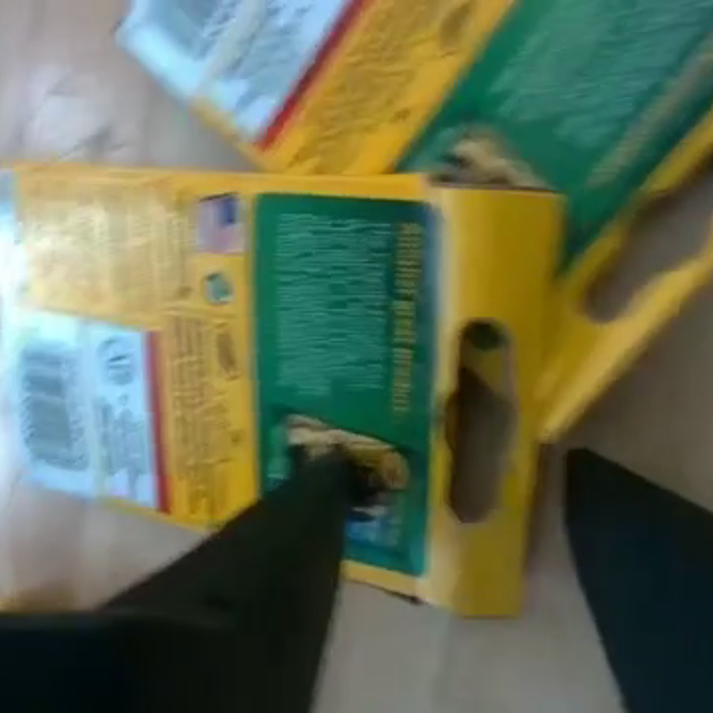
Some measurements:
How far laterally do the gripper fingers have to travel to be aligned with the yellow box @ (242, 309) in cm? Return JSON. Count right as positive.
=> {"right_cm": -3.5}
